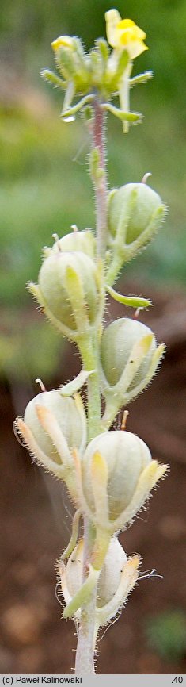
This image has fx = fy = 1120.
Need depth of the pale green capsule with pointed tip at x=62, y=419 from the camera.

around 0.087 meters

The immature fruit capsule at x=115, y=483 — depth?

around 0.083 meters

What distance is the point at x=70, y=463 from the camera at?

around 0.085 meters

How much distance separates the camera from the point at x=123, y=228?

around 0.089 meters

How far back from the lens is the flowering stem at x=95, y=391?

around 0.087 meters

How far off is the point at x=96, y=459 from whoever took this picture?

around 0.081 meters

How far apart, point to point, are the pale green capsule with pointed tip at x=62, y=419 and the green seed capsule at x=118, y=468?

around 0.007 meters

